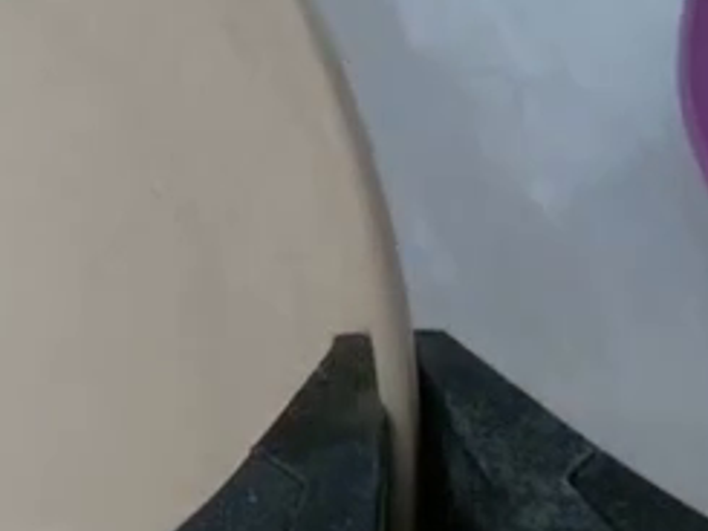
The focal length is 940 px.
- Pixel column 108, row 232 from pixel column 484, row 41, distance (cm)?
= 19.7
- What depth would a depth sensor at the camera report for pixel column 76, row 497 (cm)?
= 14.5
- Find the depth of pixel column 356, row 344. Use cm.
= 9.8
- Depth to pixel column 229, row 7, please. Use cm.
= 11.4
- Could you tell me how far apart pixel column 229, row 7 and pixel column 403, row 36 really are (cm)?
= 21.6
- Next, the distance between pixel column 356, row 344 and pixel column 102, row 385. Use cm.
= 6.0
